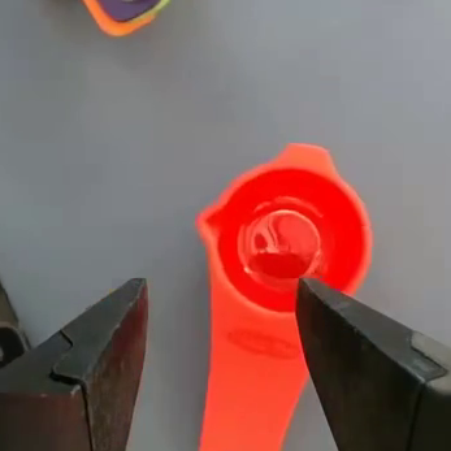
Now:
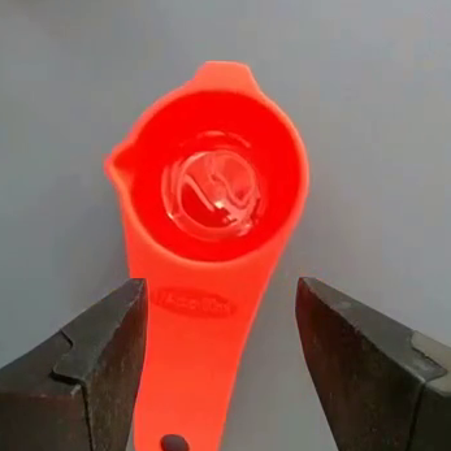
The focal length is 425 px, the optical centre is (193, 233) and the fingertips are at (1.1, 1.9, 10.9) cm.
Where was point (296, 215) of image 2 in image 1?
[360, 277]
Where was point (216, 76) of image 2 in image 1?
[297, 157]
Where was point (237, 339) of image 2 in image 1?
[298, 379]
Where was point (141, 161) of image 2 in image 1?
[227, 221]
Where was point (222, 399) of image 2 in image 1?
[281, 431]
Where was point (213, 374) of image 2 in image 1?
[275, 406]
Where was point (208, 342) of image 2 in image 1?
[276, 382]
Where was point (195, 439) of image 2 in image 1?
out of view
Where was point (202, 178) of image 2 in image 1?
[275, 236]
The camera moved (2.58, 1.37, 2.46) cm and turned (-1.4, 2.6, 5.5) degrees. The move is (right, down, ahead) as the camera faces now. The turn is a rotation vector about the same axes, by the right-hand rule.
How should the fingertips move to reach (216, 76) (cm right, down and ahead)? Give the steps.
Match in image 1: (297, 157)
Lens distortion: small
Without the rotation = (297, 157) rotated by (1.4, -2.6, -5.5) degrees = (269, 138)
Parallax in y = 138 − 76 = 62 px
Pixels from centre = 138 − 233 = -95 px
Depth = (focal length × move down − pixels from centre × move ahead) ÷ parallax = (425 × 1.37 − (-95) × 2.46) ÷ 62 = (582.25 − (-233.7)) ÷ 62 = 815.95 ÷ 62 = 13.2 cm
Right of the camera = (x − centre x) × depth ÷ focal length = (216 − 193) × 13.2 ÷ 425 = 0.7 cm
Down from the camera = (y − centre y) × depth ÷ focal length = (76 − 233) × 13.2 ÷ 425 = -4.9 cm
Offset = (right, down, depth) − fingertips = (0.7, -4.9, 13.2) − (1.1, 1.9, 10.9) = (-0.4, -6.8, 2.3) cm
Between the fingers? no
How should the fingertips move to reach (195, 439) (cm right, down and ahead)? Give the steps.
Match in image 1: out of view, so can't triangulate
Depth ≈ 14.3 cm
Right of the camera = (x − centre x) × depth ÷ focal length = (195 − 193) × 14.3 ÷ 425 = 0.1 cm
Down from the camera = (y − centre y) × depth ÷ focal length = (439 − 233) × 14.3 ÷ 425 = 6.9 cm
Offset = (right, down, depth) − fingertips = (0.1, 6.9, 14.3) − (1.1, 1.9, 10.9) = (-1.0, 5.0, 3.4) cm
Between the fingers? no
